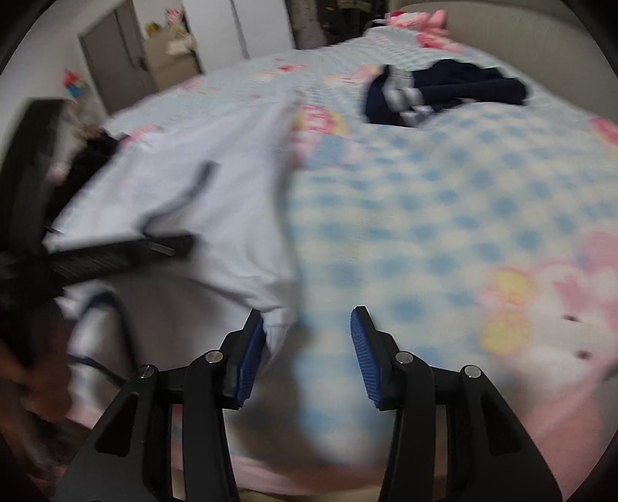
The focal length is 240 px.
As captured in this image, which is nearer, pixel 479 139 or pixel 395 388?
pixel 395 388

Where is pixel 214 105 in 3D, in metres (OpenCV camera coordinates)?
(-0.238, -0.379, 0.495)

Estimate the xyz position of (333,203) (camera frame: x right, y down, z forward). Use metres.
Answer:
(0.019, -0.036, 0.170)

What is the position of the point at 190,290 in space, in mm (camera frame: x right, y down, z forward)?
(-75, 25, 140)

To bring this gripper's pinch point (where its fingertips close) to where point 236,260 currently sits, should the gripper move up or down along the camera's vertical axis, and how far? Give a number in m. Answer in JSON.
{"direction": "up", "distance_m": 0.032}

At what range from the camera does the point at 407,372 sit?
0.220 ft

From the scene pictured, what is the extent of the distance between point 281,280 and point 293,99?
33.6cm

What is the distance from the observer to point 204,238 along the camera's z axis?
0.507 feet

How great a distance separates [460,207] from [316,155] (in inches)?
5.66

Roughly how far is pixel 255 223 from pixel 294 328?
0.07 meters

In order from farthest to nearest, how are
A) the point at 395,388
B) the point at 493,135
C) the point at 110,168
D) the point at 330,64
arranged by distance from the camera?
the point at 330,64 → the point at 110,168 → the point at 493,135 → the point at 395,388

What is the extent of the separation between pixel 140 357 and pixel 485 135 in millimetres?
297

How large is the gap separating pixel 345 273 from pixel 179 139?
421 millimetres

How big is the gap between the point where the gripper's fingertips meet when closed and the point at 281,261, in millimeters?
37

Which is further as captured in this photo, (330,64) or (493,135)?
(330,64)

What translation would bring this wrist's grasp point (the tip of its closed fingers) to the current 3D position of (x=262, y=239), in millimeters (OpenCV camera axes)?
(-29, -45, 18)

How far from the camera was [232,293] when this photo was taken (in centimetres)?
13.1

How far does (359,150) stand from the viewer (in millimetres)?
217

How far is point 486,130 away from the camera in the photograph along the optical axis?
132 mm

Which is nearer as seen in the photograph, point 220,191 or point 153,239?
point 153,239

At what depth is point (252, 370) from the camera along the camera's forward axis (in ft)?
0.27

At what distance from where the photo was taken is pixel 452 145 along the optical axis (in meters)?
0.15

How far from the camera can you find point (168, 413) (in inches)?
2.30

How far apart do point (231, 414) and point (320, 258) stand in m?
0.10

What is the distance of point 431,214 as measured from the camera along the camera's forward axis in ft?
0.48

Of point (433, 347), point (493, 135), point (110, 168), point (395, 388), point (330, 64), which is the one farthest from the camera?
point (330, 64)

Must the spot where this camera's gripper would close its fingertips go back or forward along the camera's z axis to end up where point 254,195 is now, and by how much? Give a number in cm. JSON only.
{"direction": "forward", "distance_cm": 4.1}
